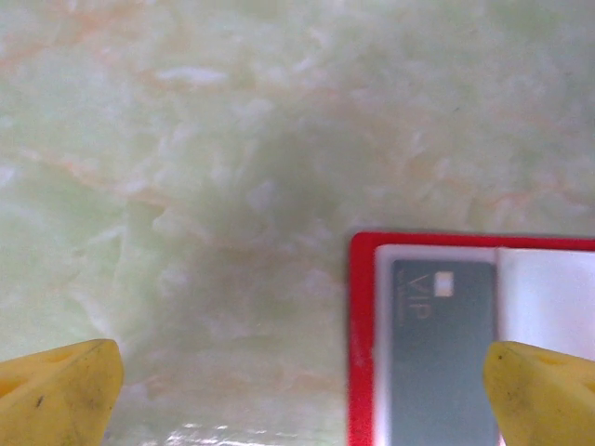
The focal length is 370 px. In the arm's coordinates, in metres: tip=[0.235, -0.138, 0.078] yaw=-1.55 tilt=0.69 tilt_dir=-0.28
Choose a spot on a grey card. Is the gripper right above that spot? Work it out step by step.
Grey card: at (442, 353)
Spot straight below the gripper: (265, 312)
Gap right in the picture ~ 0.082 m
Gap up in the picture ~ -0.018 m
Picture right, in the arm's axes = (cos(yaw), sin(yaw)) = (cos(-1.55), sin(-1.55)) = (0.021, -1.000)
Picture up, in the arm's axes = (-sin(yaw), cos(yaw)) = (1.000, 0.021)
Move = gap right * picture right + gap up * picture up = 0.082 * (0.021, -1.000) + (-0.018) * (1.000, 0.021) = (-0.016, -0.082) m
Target = tip + move = (0.235, -0.138) + (-0.016, -0.082) = (0.219, -0.220) m
Length of the move = sqrt((-0.016)**2 + (-0.082)**2) = 0.084 m
Lined up (within 0.02 m)? 0.084 >= 0.02, so no
